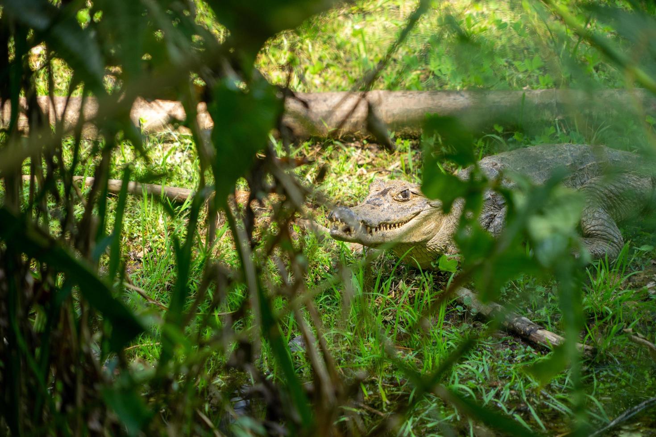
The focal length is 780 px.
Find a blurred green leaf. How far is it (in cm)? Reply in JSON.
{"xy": [240, 128], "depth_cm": 74.8}
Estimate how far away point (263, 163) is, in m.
0.84
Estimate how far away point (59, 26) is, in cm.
78.6
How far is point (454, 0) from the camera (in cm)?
88.3
